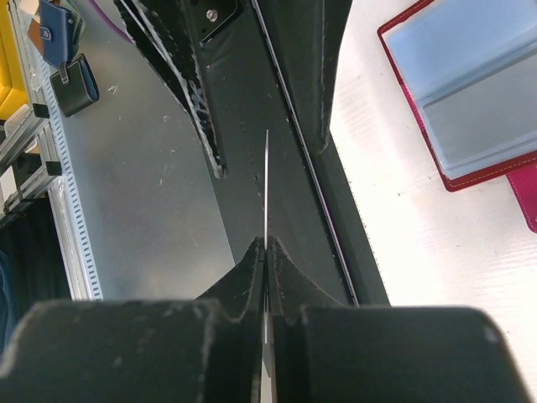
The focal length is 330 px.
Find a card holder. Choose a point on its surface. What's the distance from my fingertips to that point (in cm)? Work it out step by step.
Where the fingertips would meet: at (266, 244), depth ≈ 14.9 cm
Card holder: at (73, 83), depth ≈ 54.3 cm
Forward = object depth - fingertip depth = 54.3 - 14.9 = 39.4 cm
Right of the fingertips ≈ -32.7 cm
Down from the fingertips ≈ -22.3 cm
Straight-line distance = √(forward² + right² + down²) = √(39.4² + (-32.7)² + (-22.3)²) = 55.8 cm
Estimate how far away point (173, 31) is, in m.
0.099
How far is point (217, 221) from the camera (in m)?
0.413
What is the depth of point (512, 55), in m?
0.234
